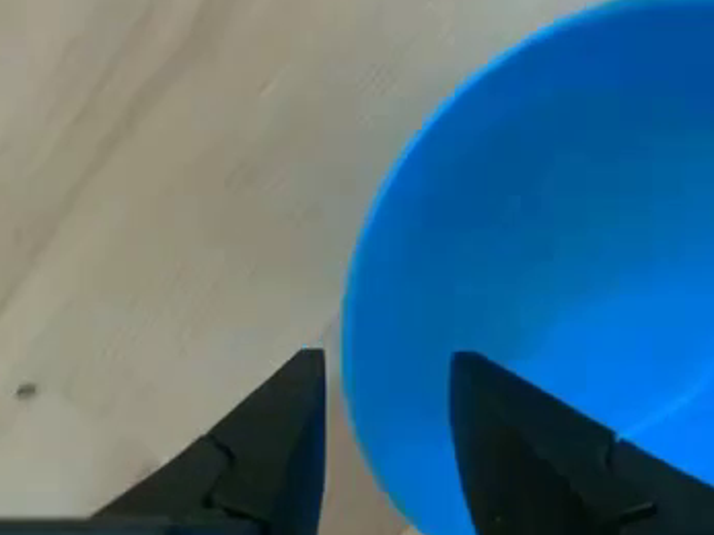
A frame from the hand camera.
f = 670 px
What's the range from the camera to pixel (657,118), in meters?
0.150 m
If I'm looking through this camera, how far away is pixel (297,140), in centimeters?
15.9 cm
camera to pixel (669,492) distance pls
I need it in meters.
0.063 m
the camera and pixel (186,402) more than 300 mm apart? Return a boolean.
false
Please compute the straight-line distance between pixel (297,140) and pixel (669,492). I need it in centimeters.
11.8 cm
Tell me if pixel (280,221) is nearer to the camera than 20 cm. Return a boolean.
true
